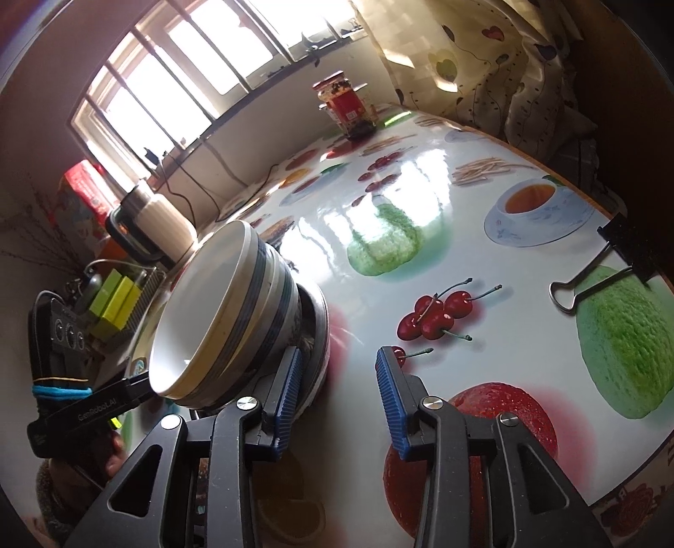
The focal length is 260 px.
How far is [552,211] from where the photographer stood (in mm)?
129

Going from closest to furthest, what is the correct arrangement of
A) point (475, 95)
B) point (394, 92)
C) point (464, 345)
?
point (464, 345) < point (475, 95) < point (394, 92)

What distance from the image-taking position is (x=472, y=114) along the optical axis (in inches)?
15.04

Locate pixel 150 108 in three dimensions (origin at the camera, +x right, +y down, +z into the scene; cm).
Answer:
(-56.9, -54.4, 49.1)

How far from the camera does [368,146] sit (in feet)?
1.226

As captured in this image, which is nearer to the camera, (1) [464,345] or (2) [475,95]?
(1) [464,345]

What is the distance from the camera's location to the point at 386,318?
16.2 centimetres

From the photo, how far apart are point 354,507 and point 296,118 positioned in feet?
2.477

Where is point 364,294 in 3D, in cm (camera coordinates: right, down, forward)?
(2.0, 0.5, 18.6)

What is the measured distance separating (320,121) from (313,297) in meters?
0.635

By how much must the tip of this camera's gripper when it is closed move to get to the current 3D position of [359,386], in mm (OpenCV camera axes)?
(12, 22, 13)

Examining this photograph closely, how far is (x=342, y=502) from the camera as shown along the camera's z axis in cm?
10.0

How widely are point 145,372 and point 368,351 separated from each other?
0.517 feet

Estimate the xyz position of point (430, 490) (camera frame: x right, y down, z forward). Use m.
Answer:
(0.023, 0.049, 0.045)

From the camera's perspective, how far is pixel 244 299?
0.099 metres

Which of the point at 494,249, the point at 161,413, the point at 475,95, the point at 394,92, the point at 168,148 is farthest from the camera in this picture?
the point at 168,148

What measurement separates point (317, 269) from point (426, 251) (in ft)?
0.329

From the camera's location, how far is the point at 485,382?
104 millimetres

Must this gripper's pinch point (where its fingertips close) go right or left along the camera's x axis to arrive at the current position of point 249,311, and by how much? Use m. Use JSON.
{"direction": "left", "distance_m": 0.036}

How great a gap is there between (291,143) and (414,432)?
2.401ft

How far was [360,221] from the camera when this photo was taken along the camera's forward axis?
0.245 m

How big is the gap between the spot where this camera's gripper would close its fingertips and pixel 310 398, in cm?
2.5

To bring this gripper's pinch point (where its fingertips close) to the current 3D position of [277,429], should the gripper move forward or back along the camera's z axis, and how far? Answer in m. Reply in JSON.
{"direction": "back", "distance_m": 0.060}

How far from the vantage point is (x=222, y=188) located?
70.4 centimetres

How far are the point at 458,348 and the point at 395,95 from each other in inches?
27.22

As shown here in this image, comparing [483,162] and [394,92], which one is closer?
[483,162]

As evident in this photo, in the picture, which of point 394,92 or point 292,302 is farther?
point 394,92
